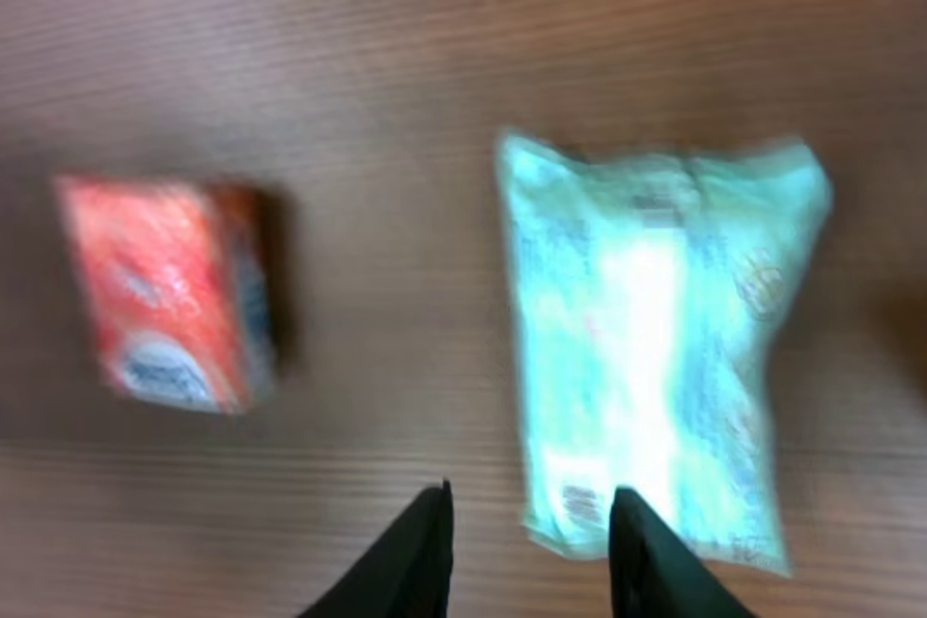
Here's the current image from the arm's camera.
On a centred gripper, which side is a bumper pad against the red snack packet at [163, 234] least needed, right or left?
right
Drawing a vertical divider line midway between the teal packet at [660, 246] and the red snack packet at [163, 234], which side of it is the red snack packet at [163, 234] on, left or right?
left
